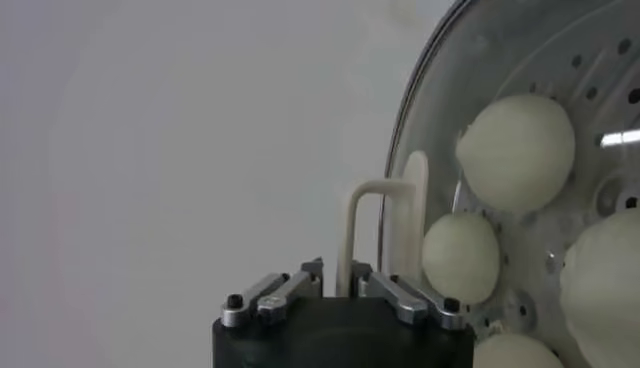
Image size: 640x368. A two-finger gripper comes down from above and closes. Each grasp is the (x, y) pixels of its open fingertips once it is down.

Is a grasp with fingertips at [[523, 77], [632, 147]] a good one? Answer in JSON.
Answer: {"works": false, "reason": "slips"}

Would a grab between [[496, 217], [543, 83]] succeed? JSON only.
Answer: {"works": true}

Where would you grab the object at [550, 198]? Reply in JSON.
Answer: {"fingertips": [[517, 223], [519, 93]]}

